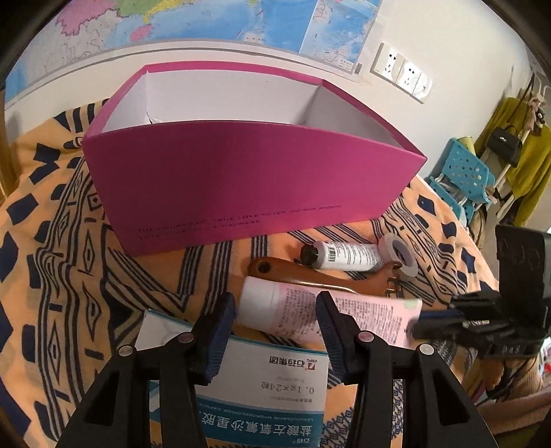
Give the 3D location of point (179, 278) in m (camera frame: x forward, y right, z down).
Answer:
(0.143, -0.071, 0.026)

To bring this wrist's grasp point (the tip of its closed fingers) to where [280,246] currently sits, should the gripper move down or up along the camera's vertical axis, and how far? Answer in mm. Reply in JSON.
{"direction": "up", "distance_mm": 31}

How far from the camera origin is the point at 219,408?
0.08 m

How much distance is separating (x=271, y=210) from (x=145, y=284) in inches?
4.38

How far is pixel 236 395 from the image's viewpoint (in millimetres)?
92

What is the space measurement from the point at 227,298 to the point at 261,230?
87 millimetres

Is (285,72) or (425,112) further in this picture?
(425,112)

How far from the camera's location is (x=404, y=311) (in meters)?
0.13

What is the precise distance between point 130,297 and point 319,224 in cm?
17.9

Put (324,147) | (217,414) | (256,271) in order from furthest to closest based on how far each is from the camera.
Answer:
1. (256,271)
2. (324,147)
3. (217,414)

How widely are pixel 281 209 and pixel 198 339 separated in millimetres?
118

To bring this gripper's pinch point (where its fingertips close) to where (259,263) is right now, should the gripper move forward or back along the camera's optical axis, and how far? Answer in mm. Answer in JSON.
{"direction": "forward", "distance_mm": 25}

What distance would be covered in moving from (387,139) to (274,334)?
0.825 feet

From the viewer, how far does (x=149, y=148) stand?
8.3 centimetres

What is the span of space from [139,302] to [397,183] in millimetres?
259

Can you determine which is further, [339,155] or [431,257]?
[431,257]

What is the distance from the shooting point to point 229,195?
0.435ft

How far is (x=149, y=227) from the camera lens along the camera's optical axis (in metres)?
0.13

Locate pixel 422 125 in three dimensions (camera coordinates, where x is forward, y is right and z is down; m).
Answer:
(0.487, 0.468, -0.375)

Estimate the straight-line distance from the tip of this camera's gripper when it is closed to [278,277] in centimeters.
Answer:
2.3

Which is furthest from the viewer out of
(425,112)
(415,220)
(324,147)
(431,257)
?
(425,112)

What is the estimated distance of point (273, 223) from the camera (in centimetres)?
18.0

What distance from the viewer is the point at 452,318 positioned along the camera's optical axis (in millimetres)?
122

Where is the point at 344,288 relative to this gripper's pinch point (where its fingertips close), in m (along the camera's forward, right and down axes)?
(0.032, 0.055, 0.003)

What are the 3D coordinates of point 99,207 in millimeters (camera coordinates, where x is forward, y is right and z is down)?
(153, -175, -34)

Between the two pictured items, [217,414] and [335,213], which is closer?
[217,414]

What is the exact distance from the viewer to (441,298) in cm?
19.6
